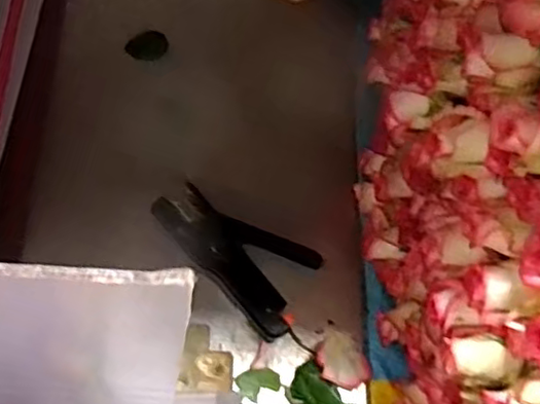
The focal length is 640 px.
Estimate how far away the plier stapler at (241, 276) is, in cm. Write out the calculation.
Endpoints: (157, 197), (284, 335)
True size ~ 18.7 cm
Size in pixels = sqrt((284 - 157)**2 + (335 - 197)**2) = 188 px
Depth = focal length * true size / size in pixels = 640 * 18.7 / 188 = 63.7 cm
